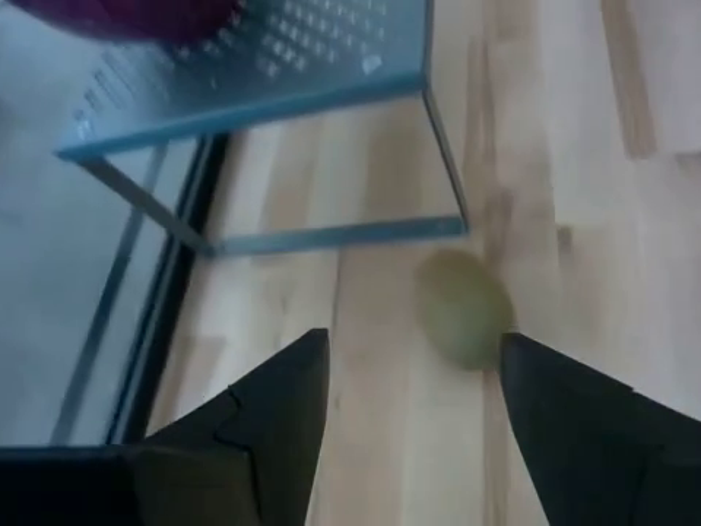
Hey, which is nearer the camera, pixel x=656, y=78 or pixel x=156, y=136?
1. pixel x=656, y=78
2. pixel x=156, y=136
2
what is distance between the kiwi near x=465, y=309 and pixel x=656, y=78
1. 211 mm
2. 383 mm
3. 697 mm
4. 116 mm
1
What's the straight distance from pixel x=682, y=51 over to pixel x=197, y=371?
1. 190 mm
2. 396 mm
2
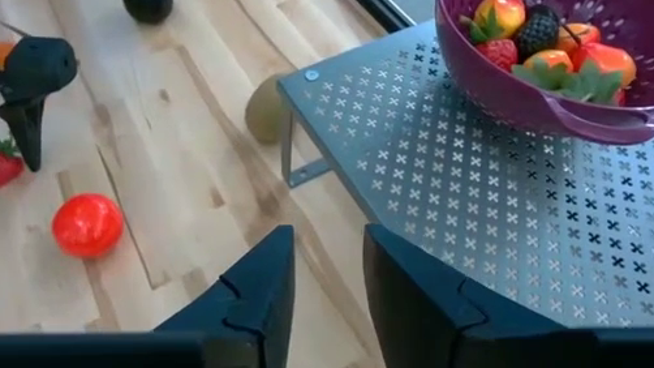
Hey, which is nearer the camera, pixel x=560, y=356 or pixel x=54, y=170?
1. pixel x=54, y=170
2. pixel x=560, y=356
2
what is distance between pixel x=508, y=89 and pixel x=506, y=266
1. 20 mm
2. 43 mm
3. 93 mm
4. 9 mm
3
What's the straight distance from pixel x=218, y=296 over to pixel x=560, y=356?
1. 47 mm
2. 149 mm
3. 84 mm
1
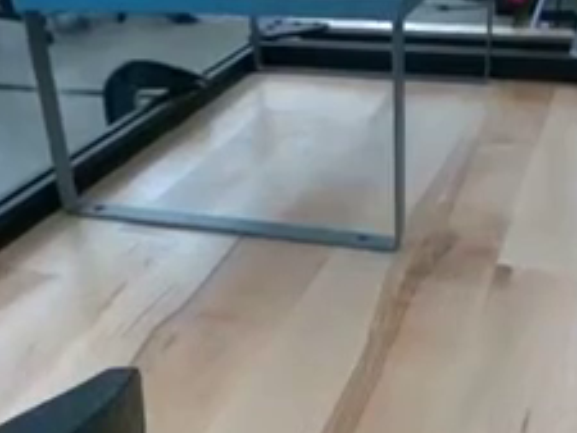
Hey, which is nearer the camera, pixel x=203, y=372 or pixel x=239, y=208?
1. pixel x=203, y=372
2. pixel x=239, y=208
1
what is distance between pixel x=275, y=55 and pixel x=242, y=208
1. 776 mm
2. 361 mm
2
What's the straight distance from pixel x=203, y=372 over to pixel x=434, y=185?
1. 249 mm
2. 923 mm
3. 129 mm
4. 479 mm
1
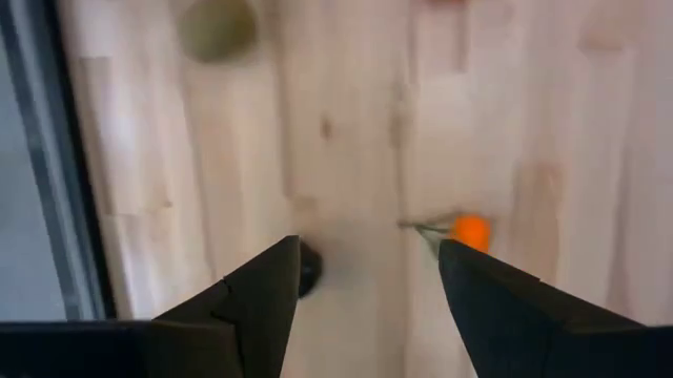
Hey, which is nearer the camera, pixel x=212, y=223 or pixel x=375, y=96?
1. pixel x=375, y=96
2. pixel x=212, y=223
1
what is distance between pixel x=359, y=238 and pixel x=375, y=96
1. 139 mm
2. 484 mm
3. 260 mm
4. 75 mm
1
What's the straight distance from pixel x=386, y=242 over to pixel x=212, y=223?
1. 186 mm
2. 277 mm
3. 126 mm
1
